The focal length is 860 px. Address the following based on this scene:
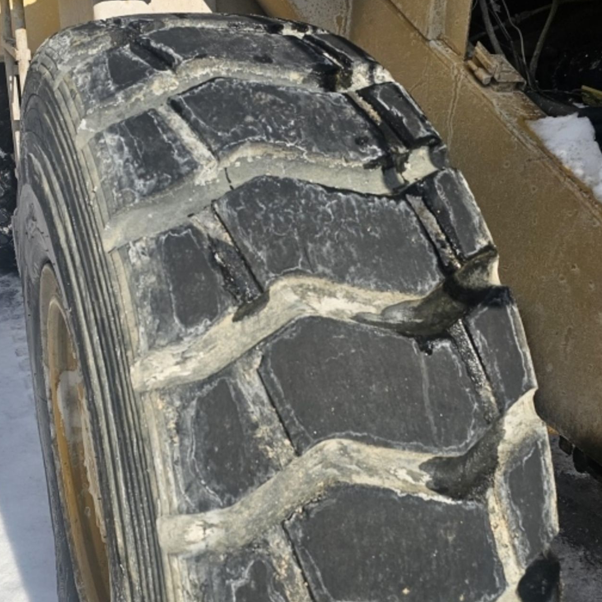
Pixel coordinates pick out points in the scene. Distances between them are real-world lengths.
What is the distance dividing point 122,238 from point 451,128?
67cm

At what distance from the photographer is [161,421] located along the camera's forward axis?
90 centimetres

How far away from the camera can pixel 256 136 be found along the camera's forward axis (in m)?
1.05

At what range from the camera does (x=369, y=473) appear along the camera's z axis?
0.92m

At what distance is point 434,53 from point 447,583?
890 millimetres

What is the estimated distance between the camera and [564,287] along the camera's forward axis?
1.29m

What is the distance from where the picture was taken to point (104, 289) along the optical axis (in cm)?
104

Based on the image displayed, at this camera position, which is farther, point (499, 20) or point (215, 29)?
point (499, 20)

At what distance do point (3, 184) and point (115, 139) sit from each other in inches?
112

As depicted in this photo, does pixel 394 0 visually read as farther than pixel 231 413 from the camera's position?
Yes

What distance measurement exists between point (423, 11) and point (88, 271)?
0.73 meters

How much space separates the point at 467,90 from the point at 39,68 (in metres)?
0.68

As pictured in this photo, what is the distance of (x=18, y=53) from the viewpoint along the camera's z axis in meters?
2.68

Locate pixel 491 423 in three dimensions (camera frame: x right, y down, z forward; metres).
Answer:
(0.21, 0.14, 0.99)

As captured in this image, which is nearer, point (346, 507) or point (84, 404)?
point (346, 507)

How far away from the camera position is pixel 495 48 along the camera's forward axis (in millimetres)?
1557

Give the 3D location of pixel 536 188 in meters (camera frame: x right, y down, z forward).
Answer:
(0.35, -0.16, 1.31)

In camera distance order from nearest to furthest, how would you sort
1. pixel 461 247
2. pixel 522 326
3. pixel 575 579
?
pixel 461 247 < pixel 522 326 < pixel 575 579

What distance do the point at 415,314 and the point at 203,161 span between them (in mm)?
307

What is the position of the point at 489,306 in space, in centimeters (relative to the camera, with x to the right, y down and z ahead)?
(22, 1, 102)

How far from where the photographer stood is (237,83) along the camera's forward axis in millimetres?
1111

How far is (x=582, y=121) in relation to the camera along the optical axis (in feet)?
4.23

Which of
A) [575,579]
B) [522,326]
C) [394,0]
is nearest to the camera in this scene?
[522,326]
